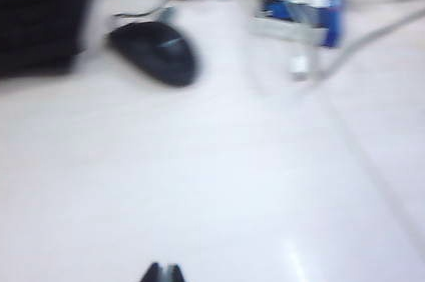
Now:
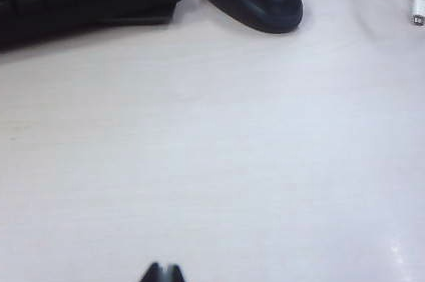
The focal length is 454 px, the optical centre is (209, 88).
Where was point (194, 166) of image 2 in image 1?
[94, 237]
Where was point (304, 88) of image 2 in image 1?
[200, 147]
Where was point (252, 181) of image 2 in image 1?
[150, 250]
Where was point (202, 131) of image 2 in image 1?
[102, 197]
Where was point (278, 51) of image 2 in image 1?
[176, 107]
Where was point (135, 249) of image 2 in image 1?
out of view
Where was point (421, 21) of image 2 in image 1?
[302, 77]
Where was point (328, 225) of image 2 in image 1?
out of view
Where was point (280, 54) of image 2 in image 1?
[178, 110]
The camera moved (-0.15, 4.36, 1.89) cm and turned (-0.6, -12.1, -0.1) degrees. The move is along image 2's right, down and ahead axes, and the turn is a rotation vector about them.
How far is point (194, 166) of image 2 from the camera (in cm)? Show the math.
Match in image 1: (94, 237)
Lens distortion: small
Without the rotation = (94, 237) rotated by (0.6, 12.1, 0.1) degrees = (192, 227)
Shift in y = 227 - 166 = 61 px
Pixels from centre = 227 - 88 = 139 px
Depth = (focal length · move down - pixels from centre · move ahead) / shift = (454 · 4.36 - 139 · 1.89) / 61 = (1979.44 - 262.71) / 61 = 1716.73 / 61 = 28.1 cm
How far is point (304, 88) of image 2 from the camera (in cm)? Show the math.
Match in image 1: (200, 147)
Lens distortion: small
Without the rotation = (200, 147) rotated by (0.6, 12.1, 0.1) degrees = (297, 143)
Shift in y = 143 - 88 = 55 px
Pixels from centre = 143 - 88 = 55 px
Depth = (focal length · move down - pixels from centre · move ahead) / shift = (454 · 4.36 - 55 · 1.89) / 55 = (1979.44 - 103.95) / 55 = 1875.49 / 55 = 34.1 cm
